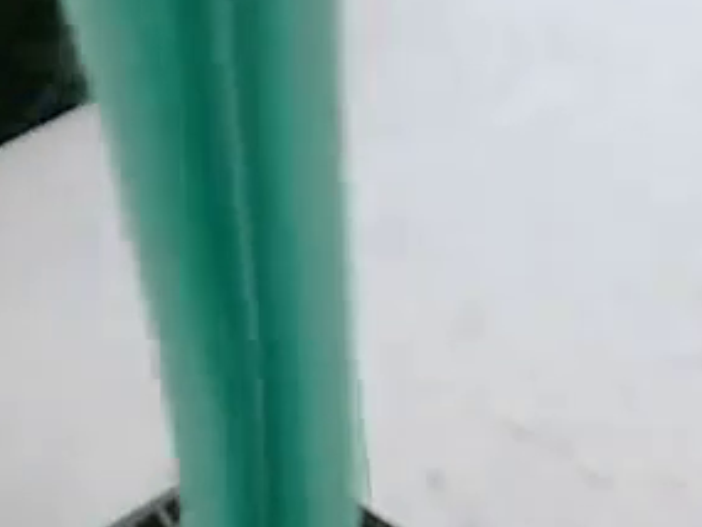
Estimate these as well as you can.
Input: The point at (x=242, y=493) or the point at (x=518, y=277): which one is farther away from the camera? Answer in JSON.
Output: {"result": "point at (x=518, y=277)"}
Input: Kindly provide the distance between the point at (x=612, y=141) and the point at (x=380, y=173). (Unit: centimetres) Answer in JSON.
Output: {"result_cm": 7.4}
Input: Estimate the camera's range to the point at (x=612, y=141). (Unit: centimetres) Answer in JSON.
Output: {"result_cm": 34.4}
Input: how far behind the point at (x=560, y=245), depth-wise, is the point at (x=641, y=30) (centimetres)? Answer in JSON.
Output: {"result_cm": 5.6}
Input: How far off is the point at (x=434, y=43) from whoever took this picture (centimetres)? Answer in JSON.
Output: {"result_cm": 41.2}
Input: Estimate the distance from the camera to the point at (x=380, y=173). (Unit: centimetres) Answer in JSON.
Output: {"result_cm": 37.0}
